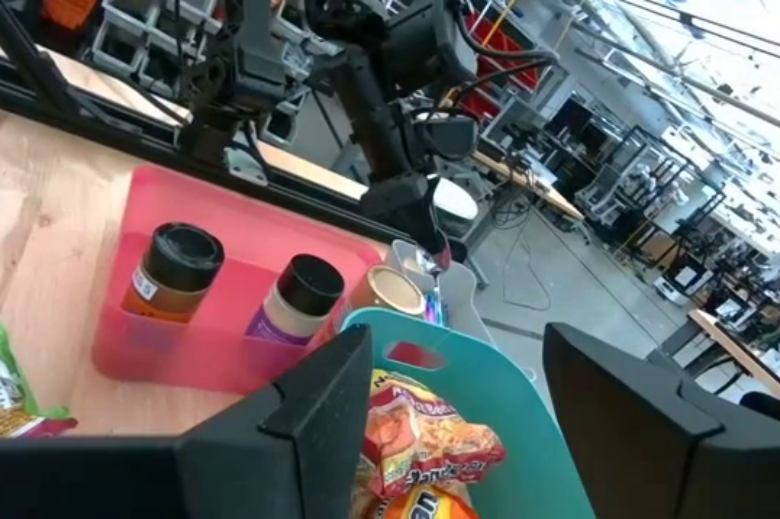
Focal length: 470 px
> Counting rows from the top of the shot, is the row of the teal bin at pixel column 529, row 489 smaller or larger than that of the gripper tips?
larger
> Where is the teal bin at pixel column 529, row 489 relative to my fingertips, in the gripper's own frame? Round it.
3 in to the right, then 9 in down, then 7 in forward
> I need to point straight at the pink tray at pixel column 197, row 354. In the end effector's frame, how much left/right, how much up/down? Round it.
6 in to the left, then 5 in down
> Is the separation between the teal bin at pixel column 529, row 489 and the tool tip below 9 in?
no
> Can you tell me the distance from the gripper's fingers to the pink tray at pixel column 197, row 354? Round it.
11 in
